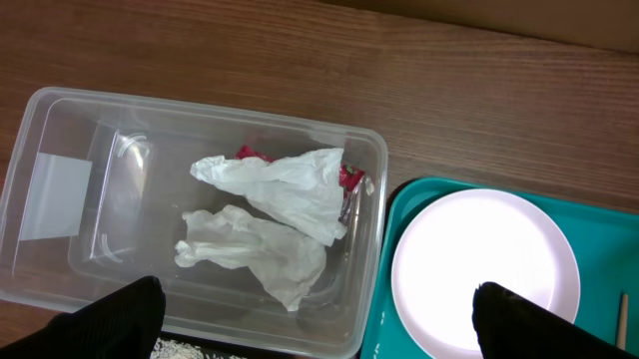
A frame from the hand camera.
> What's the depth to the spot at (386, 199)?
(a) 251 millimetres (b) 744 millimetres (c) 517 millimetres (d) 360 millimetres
d
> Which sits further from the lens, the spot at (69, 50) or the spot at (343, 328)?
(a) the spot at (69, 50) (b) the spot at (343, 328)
a
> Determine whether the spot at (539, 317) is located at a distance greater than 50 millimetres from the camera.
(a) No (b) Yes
b
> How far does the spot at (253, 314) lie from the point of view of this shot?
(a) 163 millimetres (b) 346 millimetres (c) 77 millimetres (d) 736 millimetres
b
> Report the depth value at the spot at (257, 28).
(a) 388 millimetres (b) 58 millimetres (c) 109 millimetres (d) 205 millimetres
a
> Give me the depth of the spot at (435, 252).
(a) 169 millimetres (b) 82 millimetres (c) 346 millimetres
c
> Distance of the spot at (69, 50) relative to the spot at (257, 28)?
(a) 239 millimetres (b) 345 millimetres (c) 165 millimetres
a
